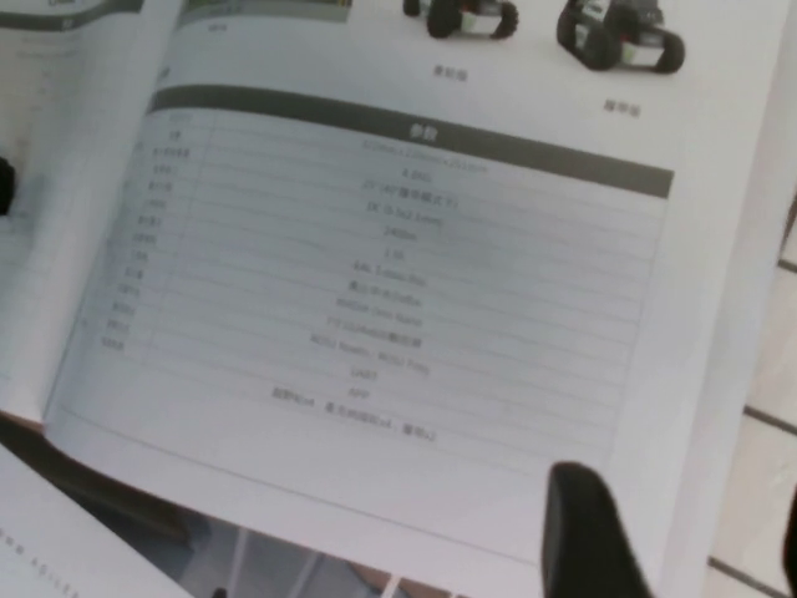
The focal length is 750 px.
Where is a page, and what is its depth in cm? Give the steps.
Position in the image: (411, 270)
Edge pixels: (128, 186), (715, 319)
Apparent size = sqrt((715 - 128)^2 + (319 - 186)^2) = 602 px
Real size ≈ 18.8 cm
Distance = focal length * real size / apparent size = 750 * 18.8 / 602 = 23.4 cm
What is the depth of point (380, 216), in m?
0.221
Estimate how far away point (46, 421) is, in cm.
25.7
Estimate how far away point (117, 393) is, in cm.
23.9
